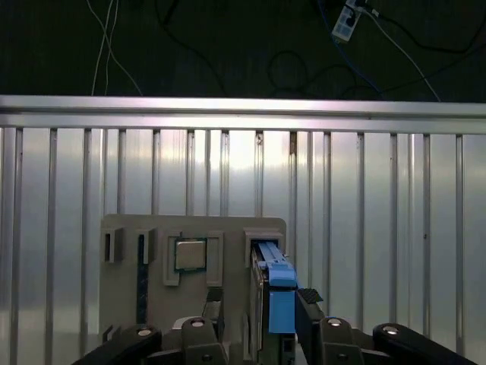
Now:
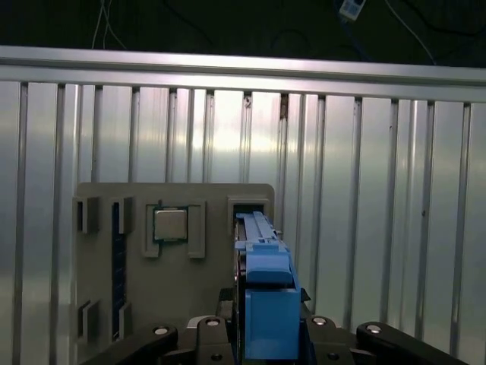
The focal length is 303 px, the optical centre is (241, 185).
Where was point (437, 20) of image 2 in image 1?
[426, 39]
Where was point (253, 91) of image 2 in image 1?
[264, 130]
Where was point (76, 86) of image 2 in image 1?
[101, 130]
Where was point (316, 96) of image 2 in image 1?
[322, 132]
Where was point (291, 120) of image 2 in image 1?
[300, 155]
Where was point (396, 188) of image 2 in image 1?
[399, 215]
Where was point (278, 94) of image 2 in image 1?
[287, 132]
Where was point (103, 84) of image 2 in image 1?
[126, 128]
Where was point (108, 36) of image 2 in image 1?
[110, 62]
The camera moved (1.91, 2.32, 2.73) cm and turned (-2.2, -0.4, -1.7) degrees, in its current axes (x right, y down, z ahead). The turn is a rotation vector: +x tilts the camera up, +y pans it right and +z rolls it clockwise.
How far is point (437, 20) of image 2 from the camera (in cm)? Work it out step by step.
In image 1: (426, 39)
Lens distortion: small
With the camera's turn undone = (426, 39) rotated by (2.2, 0.4, 1.7) degrees = (437, 29)
Shift in y = 29 - 20 = 9 px, too small to triangulate
Estimated depth ≈ 115.8 cm
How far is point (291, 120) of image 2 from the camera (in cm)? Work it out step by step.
In image 1: (300, 155)
Lens distortion: small
With the camera's turn undone = (300, 155) rotated by (2.2, 0.4, 1.7) degrees = (304, 145)
Shift in y = 145 - 120 = 25 px
Pixels from centre = 145 - 185 = -40 px
Depth = (focal length * move down - pixels from centre * move ahead) / shift = (303 * 2.32 - (-40) * 2.73) / 25 = (702.96 - (-109.2)) / 25 = 812.16 / 25 = 32.5 cm
